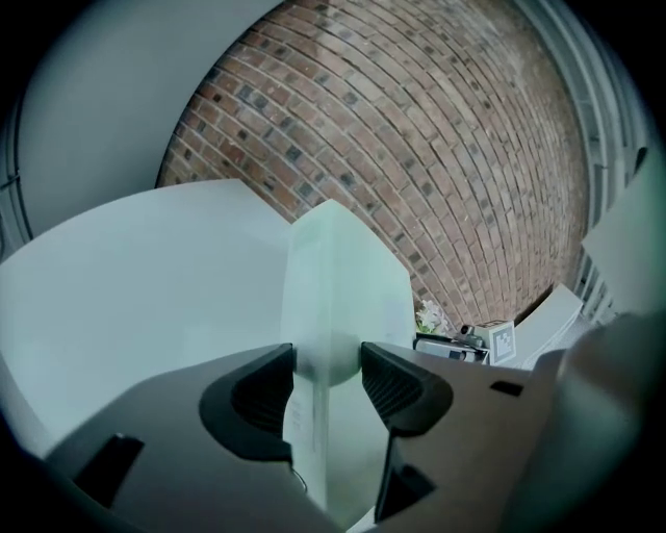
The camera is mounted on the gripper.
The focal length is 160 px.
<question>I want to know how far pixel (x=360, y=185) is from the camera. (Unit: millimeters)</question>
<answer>455 mm.</answer>
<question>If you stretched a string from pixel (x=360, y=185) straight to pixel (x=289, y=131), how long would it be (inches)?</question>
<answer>10.9 in.</answer>
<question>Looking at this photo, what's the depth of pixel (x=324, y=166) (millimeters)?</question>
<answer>431 mm.</answer>
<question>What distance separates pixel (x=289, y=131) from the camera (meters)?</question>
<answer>0.381 m.</answer>
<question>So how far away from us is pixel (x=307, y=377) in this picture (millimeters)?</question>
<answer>88 mm.</answer>
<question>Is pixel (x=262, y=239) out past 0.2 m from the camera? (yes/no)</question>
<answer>Yes.</answer>
